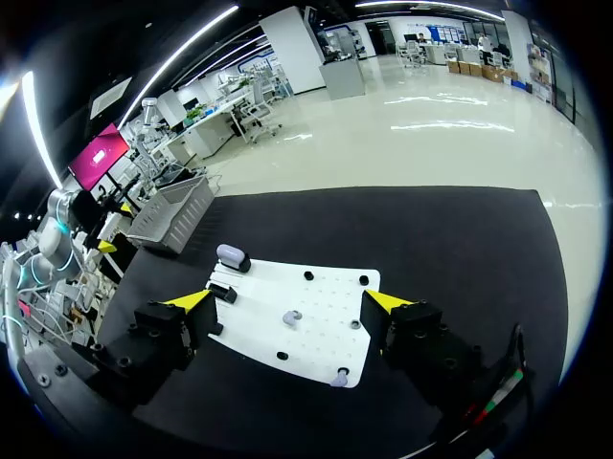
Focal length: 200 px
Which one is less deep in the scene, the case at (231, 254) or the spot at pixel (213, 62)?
The case at (231, 254).

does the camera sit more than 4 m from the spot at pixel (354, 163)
No.

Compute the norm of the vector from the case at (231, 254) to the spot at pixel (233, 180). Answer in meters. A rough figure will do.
About 2.3 m.

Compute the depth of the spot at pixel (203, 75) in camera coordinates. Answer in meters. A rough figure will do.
About 4.8 m.

